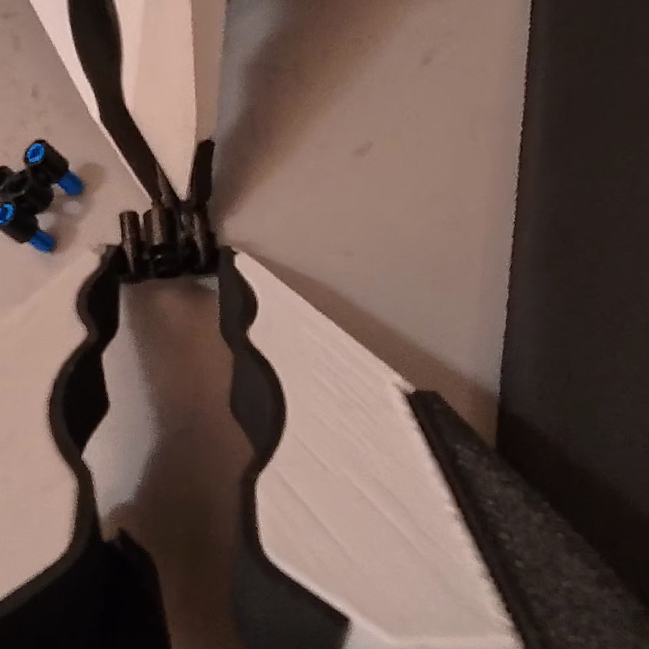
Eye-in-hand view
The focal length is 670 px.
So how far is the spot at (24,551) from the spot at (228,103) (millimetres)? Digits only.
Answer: 126
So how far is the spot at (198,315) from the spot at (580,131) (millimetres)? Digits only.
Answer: 87
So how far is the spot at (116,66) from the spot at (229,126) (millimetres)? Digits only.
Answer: 32
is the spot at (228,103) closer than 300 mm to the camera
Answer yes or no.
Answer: yes
